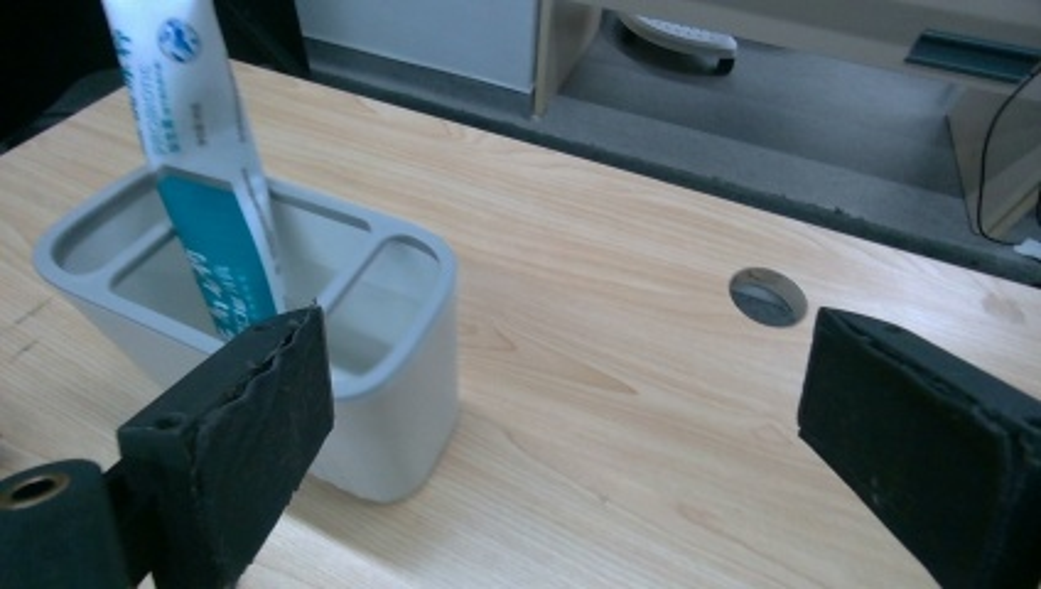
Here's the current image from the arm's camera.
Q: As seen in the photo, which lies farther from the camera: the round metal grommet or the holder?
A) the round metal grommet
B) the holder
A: A
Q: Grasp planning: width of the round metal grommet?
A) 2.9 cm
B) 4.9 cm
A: B
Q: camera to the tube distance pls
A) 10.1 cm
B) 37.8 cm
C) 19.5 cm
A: C
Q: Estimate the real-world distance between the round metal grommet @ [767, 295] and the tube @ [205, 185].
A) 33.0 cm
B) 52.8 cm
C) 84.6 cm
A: A
